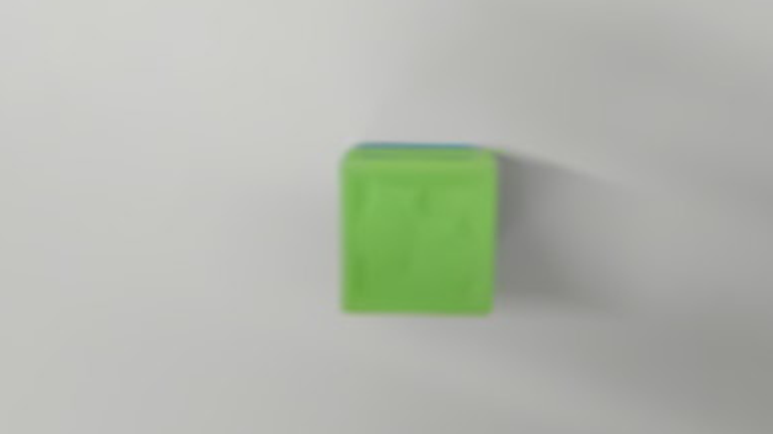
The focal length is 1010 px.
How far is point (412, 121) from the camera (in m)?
0.442
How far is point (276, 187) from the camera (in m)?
0.451
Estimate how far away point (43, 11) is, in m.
0.429
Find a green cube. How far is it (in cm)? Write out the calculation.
Position in the image: (420, 205)
Edge pixels: (344, 229), (494, 229)
Size in the image = 494 − 344 = 150 px
Physical size ≈ 5.2 cm
Distance from the camera = focal length × physical size ÷ size in the image = 1010 × 5.2 ÷ 150 = 35.0 cm
